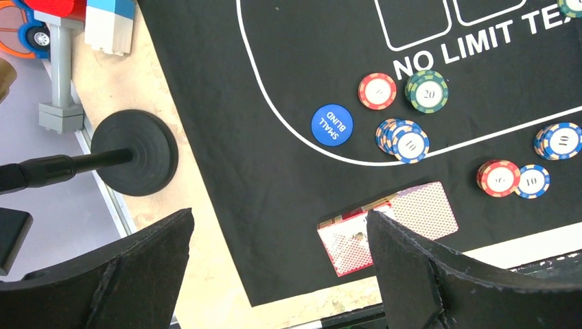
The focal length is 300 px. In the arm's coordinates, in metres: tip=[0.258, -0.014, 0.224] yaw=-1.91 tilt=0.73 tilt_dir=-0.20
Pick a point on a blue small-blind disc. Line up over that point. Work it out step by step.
Blue small-blind disc: at (331, 125)
Where the gripper would land: (307, 166)
Error right in the picture: about 0.028 m
Error up in the picture: about 0.049 m
Picture right, in the arm's axes = (cos(yaw), sin(yaw)) = (cos(-1.91), sin(-1.91)) = (-0.333, -0.943)
Picture up, in the arm's axes = (-sin(yaw), cos(yaw)) = (0.943, -0.333)
Move = error right * picture right + error up * picture up = 0.028 * (-0.333, -0.943) + 0.049 * (0.943, -0.333) = (0.037, -0.043) m
Target = tip + move = (0.258, -0.014) + (0.037, -0.043) = (0.295, -0.057) m
Length of the move = sqrt(0.037^2 + (-0.043)^2) = 0.057 m
Lined up before the move (within 0.02 m)? 0.057 >= 0.02, so no
